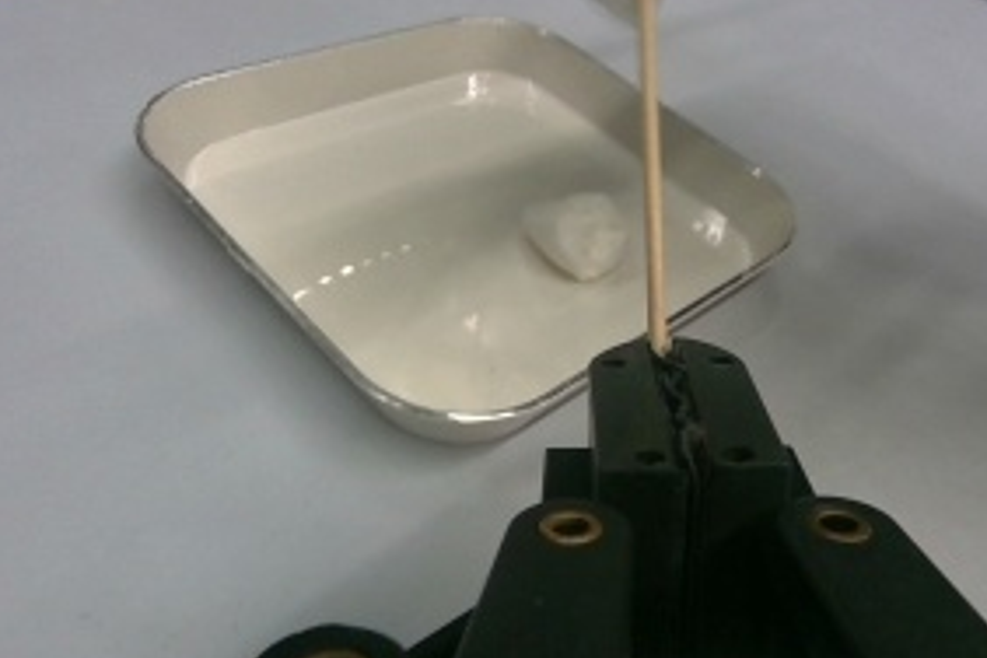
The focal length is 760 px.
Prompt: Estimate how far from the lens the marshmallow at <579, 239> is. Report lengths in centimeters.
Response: Depth: 22.5 centimeters.

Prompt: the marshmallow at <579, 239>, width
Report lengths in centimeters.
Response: My estimate is 2.8 centimeters.

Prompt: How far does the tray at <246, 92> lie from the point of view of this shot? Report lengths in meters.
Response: It's about 0.231 meters away.

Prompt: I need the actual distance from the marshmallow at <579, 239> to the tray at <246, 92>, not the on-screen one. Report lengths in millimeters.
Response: 112 millimeters or so.

